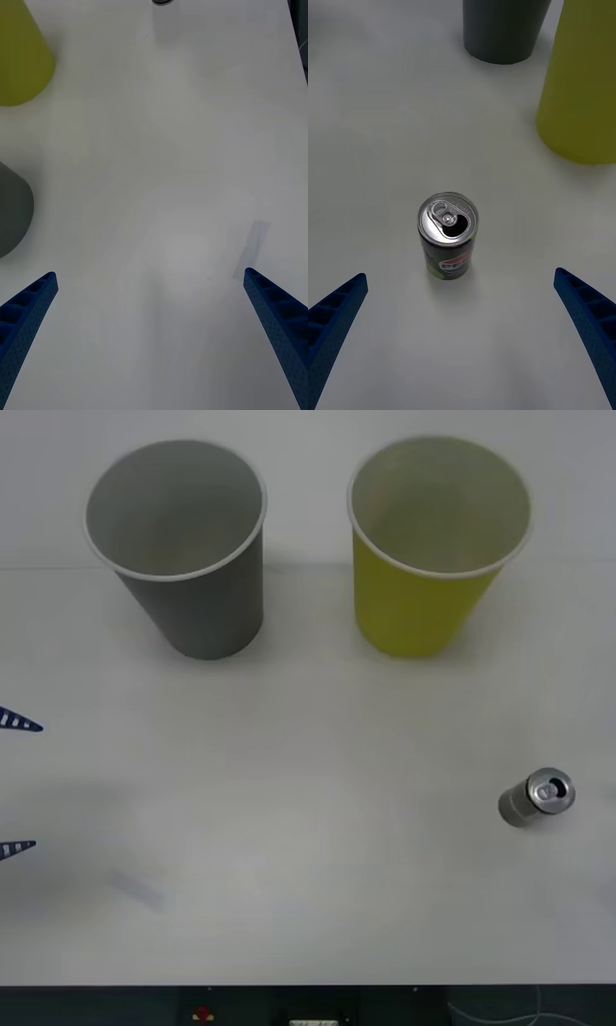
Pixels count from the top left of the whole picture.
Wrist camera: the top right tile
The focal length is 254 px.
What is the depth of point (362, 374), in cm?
22.8
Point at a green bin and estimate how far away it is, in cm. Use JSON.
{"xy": [580, 84], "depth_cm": 30.0}
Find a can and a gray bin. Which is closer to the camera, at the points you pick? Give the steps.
Can: pixel (448, 235), depth ≈ 20.3 cm
Gray bin: pixel (501, 29), depth ≈ 46.7 cm
Depths: 20.3 < 46.7
Closer to the camera: can
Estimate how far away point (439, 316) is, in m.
0.259
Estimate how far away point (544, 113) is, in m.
0.383
